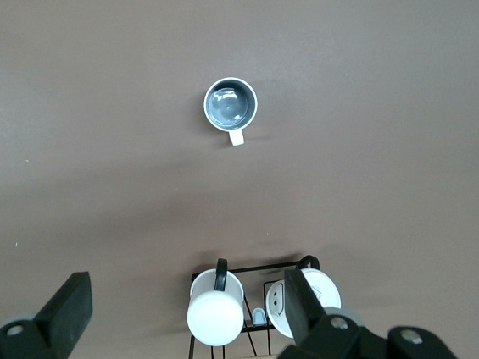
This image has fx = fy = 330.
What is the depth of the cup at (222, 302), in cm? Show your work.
Real span ≈ 8.0 cm
Endpoints: (190, 302), (242, 302)
Span in pixels = 242 - 190 = 52 px
Depth = focal length × real span / span in pixels = 330 × 8.0 / 52 = 50.8 cm
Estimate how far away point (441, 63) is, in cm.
57.2
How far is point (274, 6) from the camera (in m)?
0.566
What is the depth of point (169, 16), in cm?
57.3
